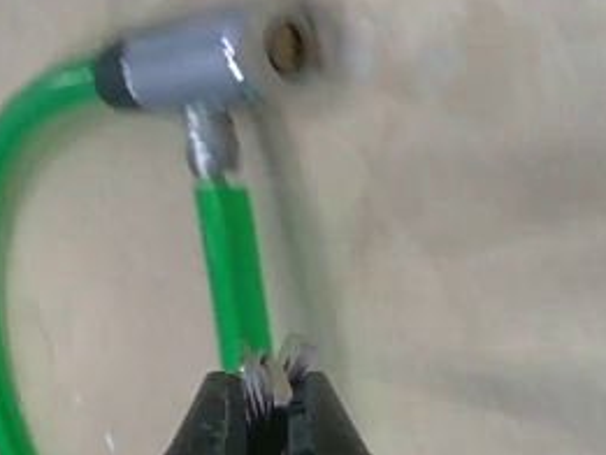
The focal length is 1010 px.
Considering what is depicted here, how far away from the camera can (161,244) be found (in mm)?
272

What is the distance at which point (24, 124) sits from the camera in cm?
29.0

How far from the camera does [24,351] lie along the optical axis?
36.5 centimetres

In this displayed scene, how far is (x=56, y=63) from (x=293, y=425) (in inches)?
7.72

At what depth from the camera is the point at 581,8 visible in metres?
0.157

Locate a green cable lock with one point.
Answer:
(226, 268)

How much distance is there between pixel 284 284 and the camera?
0.233 metres

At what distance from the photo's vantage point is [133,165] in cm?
27.1

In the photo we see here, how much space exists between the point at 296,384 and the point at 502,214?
61mm

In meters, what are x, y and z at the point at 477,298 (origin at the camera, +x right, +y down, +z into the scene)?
(0.032, 0.013, 0.188)

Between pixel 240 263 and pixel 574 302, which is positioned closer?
pixel 574 302

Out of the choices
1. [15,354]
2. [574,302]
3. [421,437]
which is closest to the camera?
[574,302]

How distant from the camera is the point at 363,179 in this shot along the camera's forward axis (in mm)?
204

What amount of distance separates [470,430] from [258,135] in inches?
3.11

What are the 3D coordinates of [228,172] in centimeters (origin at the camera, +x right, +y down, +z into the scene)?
(-1.6, -1.1, 21.6)

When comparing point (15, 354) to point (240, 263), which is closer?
point (240, 263)

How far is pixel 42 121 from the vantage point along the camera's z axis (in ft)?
0.976

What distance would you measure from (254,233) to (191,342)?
6.4 centimetres
